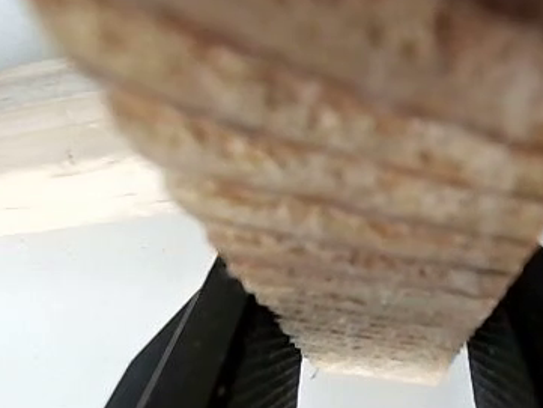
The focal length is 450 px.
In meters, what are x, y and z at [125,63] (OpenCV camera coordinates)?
(-0.013, -0.013, 0.045)

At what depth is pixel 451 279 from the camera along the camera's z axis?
0.187ft

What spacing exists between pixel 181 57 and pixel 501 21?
28 millimetres

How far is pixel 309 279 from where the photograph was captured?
0.202 feet

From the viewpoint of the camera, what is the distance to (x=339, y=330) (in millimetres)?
72

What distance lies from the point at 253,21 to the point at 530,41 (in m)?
0.02

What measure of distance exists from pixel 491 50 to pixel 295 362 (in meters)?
0.06

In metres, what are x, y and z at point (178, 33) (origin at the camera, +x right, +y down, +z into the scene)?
(-0.008, -0.015, 0.042)

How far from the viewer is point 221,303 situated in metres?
0.06

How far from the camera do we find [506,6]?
33 millimetres

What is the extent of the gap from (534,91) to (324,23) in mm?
20

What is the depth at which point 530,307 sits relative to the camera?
0.180ft

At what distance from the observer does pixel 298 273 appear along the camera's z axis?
0.200 ft

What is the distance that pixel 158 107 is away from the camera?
50mm

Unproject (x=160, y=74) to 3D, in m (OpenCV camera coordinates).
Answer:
(-0.010, -0.012, 0.046)

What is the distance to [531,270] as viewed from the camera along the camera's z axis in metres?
0.06

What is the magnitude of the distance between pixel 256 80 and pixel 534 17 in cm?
2.5
